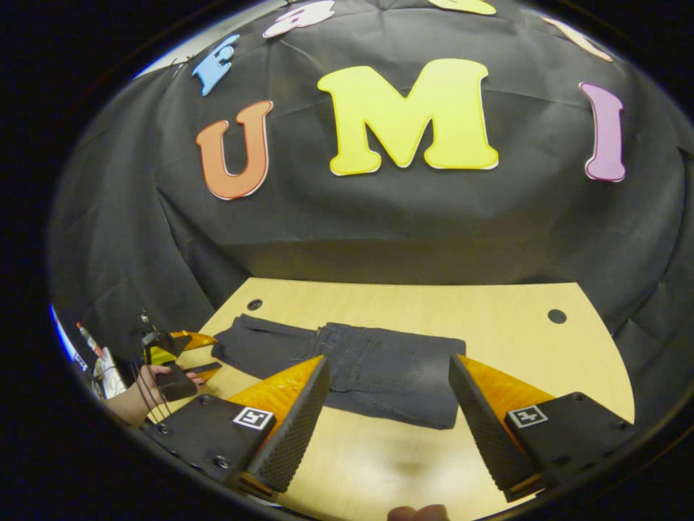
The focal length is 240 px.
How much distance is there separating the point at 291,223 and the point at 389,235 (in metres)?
0.265

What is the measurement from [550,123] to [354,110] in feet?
1.368

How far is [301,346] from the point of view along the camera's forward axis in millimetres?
479

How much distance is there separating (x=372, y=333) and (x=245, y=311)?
1.396ft

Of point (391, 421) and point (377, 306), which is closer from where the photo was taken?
point (391, 421)

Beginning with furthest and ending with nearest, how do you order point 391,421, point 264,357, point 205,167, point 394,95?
point 205,167 > point 264,357 > point 394,95 > point 391,421

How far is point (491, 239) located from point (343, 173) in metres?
0.382

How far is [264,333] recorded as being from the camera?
541mm

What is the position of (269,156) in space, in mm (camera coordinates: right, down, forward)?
(-213, -301, 529)

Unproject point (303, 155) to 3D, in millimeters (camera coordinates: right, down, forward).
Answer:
(-115, -284, 503)

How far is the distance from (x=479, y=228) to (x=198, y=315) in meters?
1.146

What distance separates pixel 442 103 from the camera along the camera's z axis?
0.330 meters

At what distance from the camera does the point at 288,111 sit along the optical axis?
44.7 centimetres

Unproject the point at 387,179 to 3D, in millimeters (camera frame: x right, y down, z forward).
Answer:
(82, -197, 467)

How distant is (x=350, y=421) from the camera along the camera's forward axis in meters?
0.317

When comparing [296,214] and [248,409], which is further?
[296,214]

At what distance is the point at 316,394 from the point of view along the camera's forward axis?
4.39 inches

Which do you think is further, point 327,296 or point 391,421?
point 327,296

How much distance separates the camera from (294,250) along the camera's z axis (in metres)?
0.662

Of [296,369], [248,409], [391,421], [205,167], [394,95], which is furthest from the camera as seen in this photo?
[205,167]

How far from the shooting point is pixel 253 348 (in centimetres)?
49.8

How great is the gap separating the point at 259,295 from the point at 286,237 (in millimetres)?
256

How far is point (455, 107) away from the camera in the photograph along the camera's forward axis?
1.065 ft
